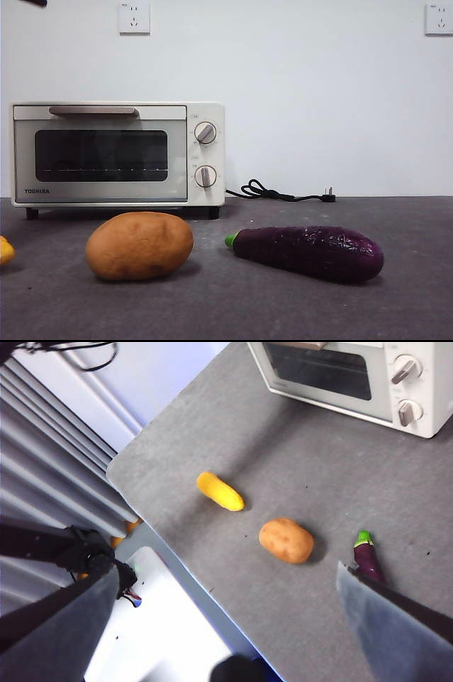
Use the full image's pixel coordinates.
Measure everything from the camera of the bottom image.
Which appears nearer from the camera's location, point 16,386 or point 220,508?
point 220,508

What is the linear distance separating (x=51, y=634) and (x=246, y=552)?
1.611 feet

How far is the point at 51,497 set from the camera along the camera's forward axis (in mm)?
1543

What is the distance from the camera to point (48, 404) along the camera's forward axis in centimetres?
130.7

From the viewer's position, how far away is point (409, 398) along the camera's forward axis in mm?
450

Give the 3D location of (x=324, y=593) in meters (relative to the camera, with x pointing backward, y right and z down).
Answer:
(-0.463, 0.134, 0.120)

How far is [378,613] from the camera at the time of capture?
0.09 m

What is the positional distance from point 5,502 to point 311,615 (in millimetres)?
1461

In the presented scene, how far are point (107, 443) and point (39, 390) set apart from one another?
13.57 inches

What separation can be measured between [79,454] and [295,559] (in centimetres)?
132.9

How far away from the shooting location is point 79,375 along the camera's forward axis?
131.2cm

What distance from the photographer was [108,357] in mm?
1337

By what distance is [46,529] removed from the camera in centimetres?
49.5

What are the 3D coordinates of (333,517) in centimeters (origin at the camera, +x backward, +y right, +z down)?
(-51.8, 16.5, 1.0)

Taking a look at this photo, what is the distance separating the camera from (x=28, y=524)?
471mm

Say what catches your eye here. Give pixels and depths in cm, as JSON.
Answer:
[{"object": "eggplant", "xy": [367, 558], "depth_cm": 43.5}, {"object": "yellow vegetable", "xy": [220, 491], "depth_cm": 61.1}]

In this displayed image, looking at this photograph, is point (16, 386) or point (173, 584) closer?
point (173, 584)

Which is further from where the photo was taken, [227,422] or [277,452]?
[227,422]
